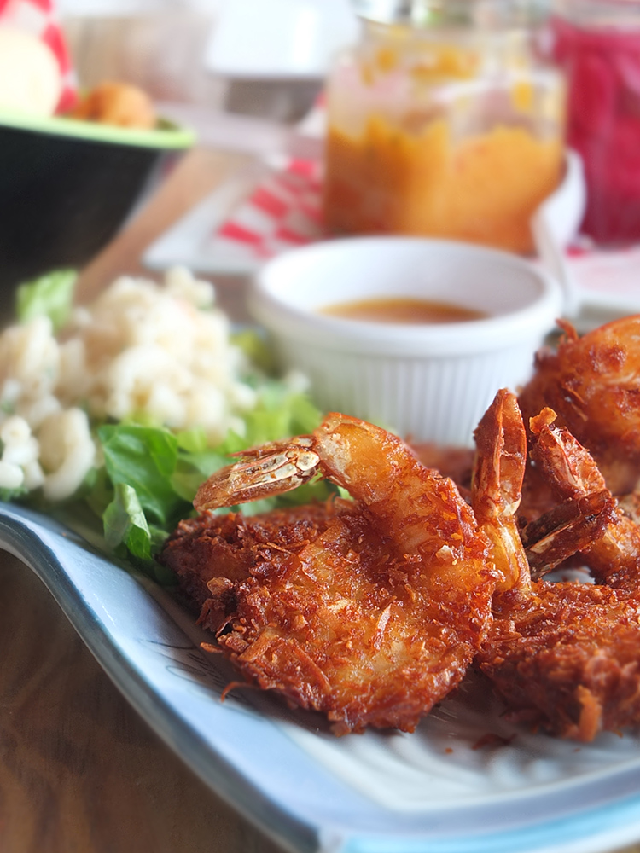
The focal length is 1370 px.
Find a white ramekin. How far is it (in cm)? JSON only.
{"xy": [407, 355], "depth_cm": 35.8}
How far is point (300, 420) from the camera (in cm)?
35.3
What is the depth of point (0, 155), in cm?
36.1
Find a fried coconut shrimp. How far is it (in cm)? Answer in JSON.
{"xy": [341, 577], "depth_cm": 26.1}
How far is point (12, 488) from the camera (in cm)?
30.2
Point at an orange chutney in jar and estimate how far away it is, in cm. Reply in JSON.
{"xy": [441, 142], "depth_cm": 45.1}
